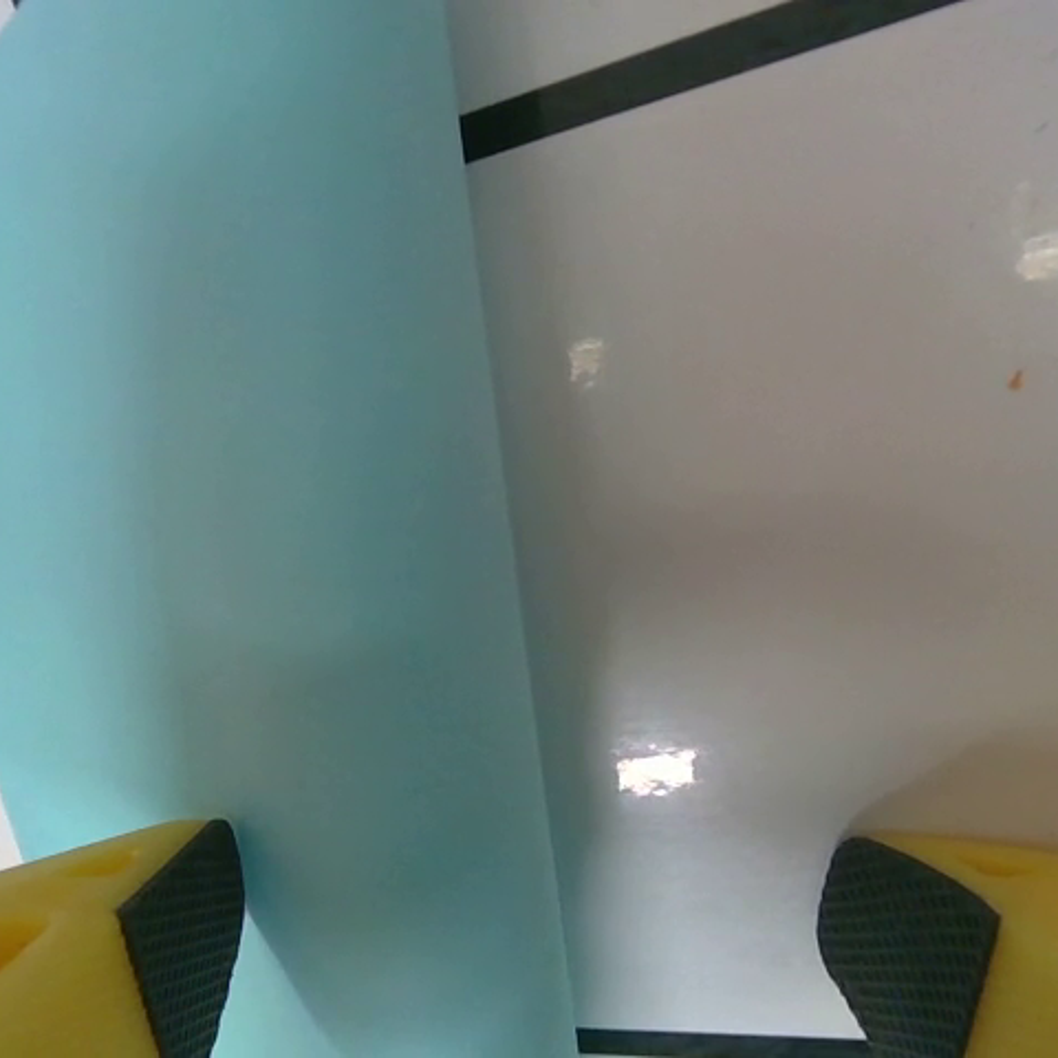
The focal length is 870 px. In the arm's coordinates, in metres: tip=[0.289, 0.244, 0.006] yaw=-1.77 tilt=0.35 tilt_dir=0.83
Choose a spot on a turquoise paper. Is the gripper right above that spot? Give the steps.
Turquoise paper: at (150, 281)
Spot straight below the gripper: (549, 859)
Error right in the image ≈ -0.036 m
Error up in the image ≈ 0.060 m
Image right, in the arm's axes = (cos(yaw), sin(yaw)) = (cos(-1.77), sin(-1.77)) = (-0.198, -0.980)
Image up, in the arm's axes = (-sin(yaw), cos(yaw)) = (0.980, -0.198)
Move = error right × image right + error up × image up = -0.036 × (-0.198, -0.980) + 0.060 × (0.980, -0.198) = (0.066, 0.023) m
Goal = tip + move = (0.289, 0.244) + (0.066, 0.023) = (0.355, 0.267) m
Distance to move = √(0.066² + 0.023²) = 0.070 m
Lined up (within 0.02 m)? 0.070 ≥ 0.02, so no
